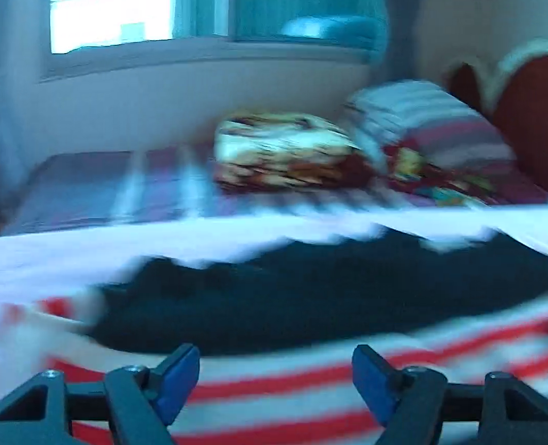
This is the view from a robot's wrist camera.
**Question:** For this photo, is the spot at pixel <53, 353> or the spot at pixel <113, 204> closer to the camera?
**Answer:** Looks like the spot at pixel <53, 353>.

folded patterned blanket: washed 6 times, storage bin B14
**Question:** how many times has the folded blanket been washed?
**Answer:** The folded blanket has been washed 6 times.

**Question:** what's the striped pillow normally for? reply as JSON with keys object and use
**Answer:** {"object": "striped pillow", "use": "supporting the head while resting or sleeping"}

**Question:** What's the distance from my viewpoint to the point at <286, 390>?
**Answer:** The camera is 0.192 m from the point at <286, 390>.

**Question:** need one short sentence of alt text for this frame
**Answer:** A gripper faces a dark cloth lying on red-and-white striped fabric, with bedding and a window behind.

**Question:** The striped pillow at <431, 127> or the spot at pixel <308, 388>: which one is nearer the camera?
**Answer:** Pretty sure it's the spot at pixel <308, 388>.

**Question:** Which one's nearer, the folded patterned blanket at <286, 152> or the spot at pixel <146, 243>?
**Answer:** I'd say the spot at pixel <146, 243>.

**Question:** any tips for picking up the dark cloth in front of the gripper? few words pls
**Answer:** Pinch a raised fold, lift slowly

